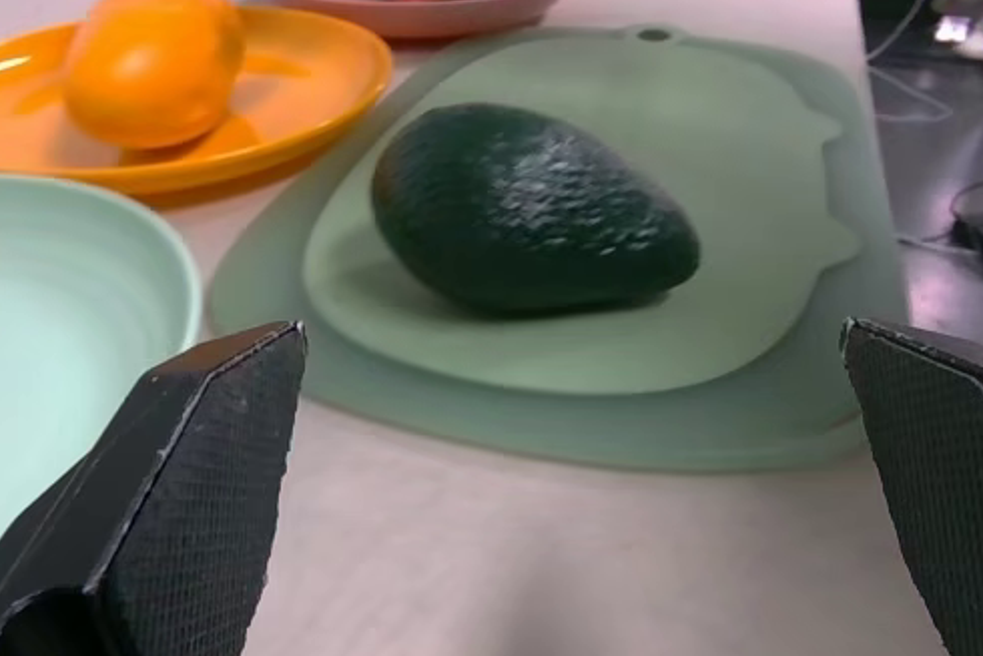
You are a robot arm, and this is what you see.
In reality, the avocado at column 506, row 205 is 56 mm wide.
The avocado at column 506, row 205 lies at roughly 205 mm from the camera.
In the real world, the longest dimension of the avocado at column 506, row 205 is about 85 mm.
